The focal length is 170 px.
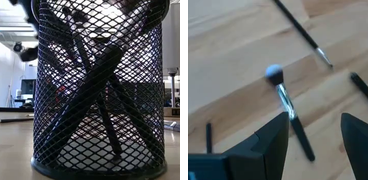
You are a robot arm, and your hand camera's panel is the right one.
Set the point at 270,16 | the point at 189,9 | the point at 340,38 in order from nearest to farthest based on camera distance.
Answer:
the point at 189,9 < the point at 270,16 < the point at 340,38

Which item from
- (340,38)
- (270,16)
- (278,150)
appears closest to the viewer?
(278,150)

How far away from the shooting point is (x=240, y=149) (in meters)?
0.06

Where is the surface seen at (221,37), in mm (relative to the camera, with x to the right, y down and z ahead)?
(-63, -59, 198)

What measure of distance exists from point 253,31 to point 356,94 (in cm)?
17.9

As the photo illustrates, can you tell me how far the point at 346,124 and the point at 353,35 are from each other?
0.21 meters

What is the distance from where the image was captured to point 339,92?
0.793 feet

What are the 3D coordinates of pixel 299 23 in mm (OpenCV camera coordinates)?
(29, -90, 223)

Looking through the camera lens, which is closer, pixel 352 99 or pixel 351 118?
pixel 351 118

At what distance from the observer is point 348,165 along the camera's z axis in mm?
248

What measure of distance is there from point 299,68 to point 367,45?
0.425ft

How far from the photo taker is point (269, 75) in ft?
0.70

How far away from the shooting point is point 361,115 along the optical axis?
254 mm

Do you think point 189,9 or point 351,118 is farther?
point 189,9

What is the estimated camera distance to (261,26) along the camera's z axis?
210mm

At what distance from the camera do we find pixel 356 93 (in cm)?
25.1

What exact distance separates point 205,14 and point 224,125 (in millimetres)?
124

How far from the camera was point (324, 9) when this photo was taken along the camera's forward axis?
23.3cm

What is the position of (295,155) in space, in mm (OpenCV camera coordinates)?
(24, 89, 224)

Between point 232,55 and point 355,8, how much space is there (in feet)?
0.66

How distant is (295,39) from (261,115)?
0.360 feet

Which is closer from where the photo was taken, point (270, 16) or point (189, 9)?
point (189, 9)

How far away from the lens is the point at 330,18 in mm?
236
